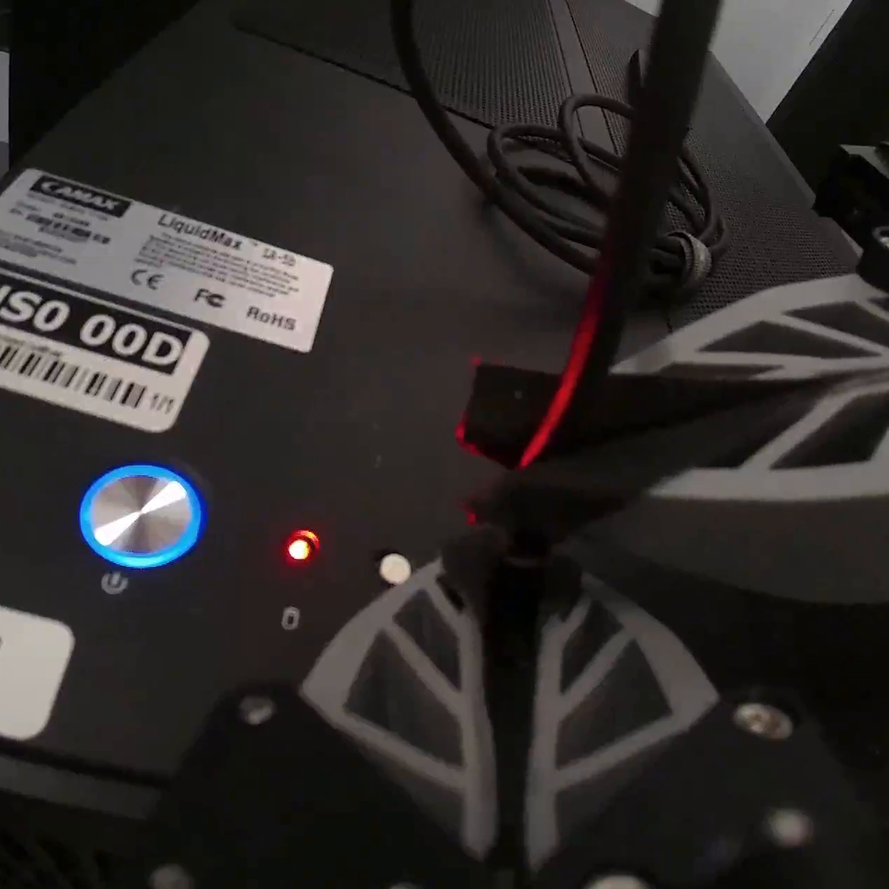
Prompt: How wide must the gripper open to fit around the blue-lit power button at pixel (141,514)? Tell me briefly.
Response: Maybe 1.8 centimeters.

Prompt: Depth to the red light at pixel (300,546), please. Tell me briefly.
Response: Somewhere near 10.7 centimeters.

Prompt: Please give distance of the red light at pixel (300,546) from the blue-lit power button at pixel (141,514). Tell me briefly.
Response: Estimated: 2.5 centimeters.

